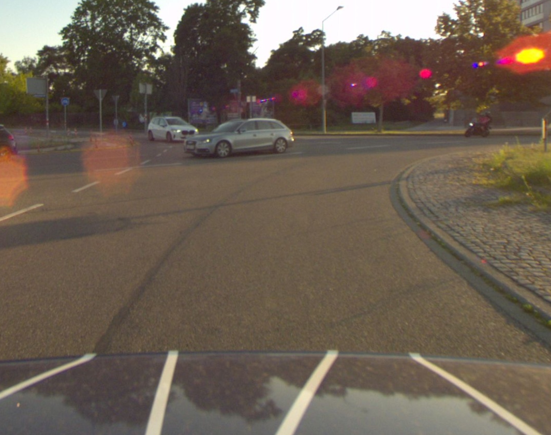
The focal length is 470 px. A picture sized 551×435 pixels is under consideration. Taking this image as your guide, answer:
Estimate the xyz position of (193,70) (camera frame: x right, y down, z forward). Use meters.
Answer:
(-8.75, -15.50, 48.21)

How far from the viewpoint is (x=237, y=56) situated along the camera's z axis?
148 ft

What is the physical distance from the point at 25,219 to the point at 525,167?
36.2 ft

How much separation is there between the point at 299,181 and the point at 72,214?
5.65 meters

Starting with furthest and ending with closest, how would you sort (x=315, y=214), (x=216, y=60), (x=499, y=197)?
1. (x=216, y=60)
2. (x=499, y=197)
3. (x=315, y=214)

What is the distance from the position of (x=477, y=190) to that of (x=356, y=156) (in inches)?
329

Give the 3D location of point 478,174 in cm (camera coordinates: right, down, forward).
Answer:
(455, -109, 1223)

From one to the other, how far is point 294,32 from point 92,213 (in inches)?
2842

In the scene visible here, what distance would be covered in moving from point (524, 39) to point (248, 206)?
3993 cm

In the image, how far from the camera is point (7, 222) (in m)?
7.09

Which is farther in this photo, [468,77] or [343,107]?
[343,107]

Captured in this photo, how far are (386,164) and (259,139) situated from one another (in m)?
4.68

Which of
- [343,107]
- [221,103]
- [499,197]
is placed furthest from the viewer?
[343,107]

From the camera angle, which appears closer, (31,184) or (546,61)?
(31,184)

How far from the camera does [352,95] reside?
7521 cm

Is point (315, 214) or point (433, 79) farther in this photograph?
point (433, 79)

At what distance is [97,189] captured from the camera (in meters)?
10.3

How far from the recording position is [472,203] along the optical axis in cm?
878

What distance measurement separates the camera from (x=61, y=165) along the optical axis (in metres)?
15.5

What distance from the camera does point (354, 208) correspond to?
8597 millimetres

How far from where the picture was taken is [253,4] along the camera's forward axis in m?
46.2

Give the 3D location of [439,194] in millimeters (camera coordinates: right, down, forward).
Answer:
(2934, -506, 9747)

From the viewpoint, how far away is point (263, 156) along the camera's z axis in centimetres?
1823
